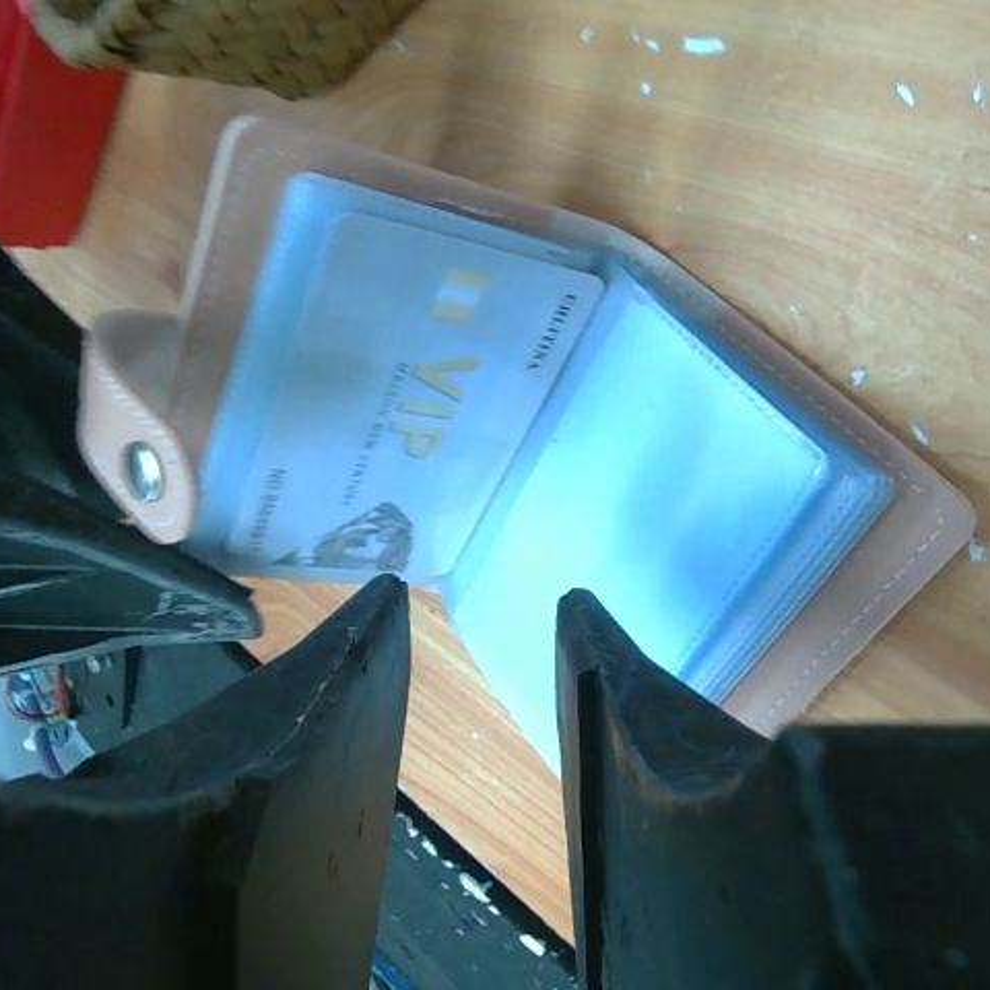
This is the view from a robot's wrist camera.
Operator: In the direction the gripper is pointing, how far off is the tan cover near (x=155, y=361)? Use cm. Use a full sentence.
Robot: Moving straight along its axis, the tool tip reaches the level of the tan cover near (x=155, y=361) after 2.1 centimetres.
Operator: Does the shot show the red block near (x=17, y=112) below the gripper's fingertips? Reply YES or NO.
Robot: NO.
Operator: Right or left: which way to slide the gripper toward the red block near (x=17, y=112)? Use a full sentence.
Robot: In this image, the red block near (x=17, y=112) sits on the gripper's left.
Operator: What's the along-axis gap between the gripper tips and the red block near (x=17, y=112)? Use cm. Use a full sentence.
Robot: Moving straight along its axis, the tool tip reaches the level of the red block near (x=17, y=112) after 18.3 centimetres.
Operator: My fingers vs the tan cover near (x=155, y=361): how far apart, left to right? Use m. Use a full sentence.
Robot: Relative to the jaws, the side-to-side position of the tan cover near (x=155, y=361) is 0.050 metres left.
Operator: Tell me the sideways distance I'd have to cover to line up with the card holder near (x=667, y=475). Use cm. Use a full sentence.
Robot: The arm's lateral step to align the jaws with the card holder near (x=667, y=475) is 3.3 centimetres right.
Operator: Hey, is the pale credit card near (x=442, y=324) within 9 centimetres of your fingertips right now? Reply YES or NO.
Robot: YES
